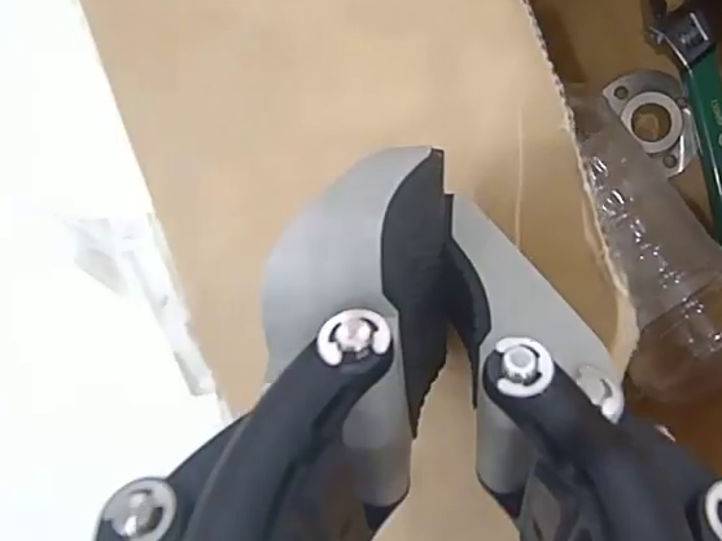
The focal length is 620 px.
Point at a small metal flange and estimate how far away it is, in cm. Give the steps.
Position in the image: (655, 119)
Opposite edges: (628, 73), (698, 160)
Size in the image = sqrt((698 - 628)^2 + (160 - 73)^2) = 112 px
True size: about 5.6 cm
Distance = focal length * true size / size in the image = 620 * 5.6 / 112 = 31.0 cm
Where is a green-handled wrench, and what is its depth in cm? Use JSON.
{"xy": [720, 159], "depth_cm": 30.3}
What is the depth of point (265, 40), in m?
0.17
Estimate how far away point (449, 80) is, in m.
0.15
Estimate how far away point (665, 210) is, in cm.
27.1
